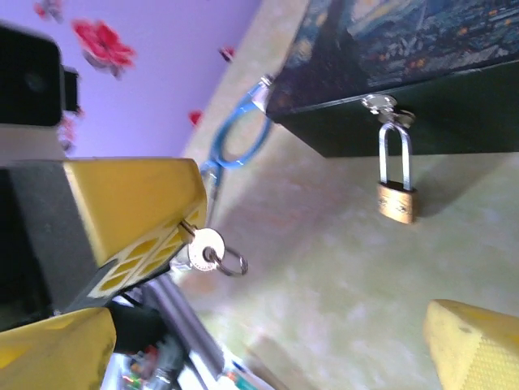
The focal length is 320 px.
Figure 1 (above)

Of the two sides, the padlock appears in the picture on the right.
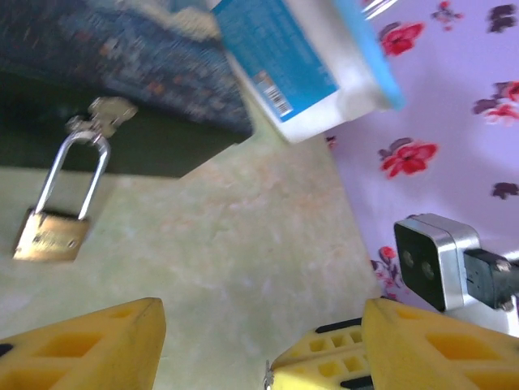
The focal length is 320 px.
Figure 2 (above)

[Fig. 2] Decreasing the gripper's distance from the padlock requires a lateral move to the left.
